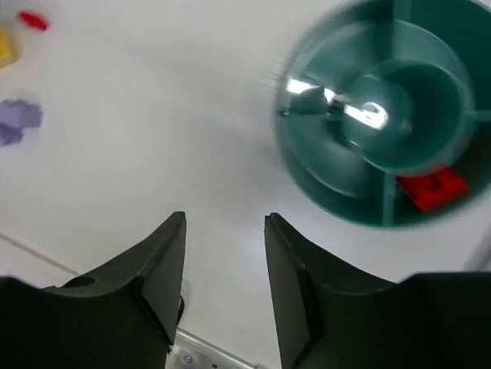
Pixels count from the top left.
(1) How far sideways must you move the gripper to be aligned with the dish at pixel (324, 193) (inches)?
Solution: right 2.7
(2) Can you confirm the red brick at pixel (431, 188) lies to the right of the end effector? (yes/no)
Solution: yes
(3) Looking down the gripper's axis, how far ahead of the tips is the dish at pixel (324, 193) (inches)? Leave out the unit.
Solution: 2.3
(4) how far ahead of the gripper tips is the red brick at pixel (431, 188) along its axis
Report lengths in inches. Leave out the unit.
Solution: 2.0
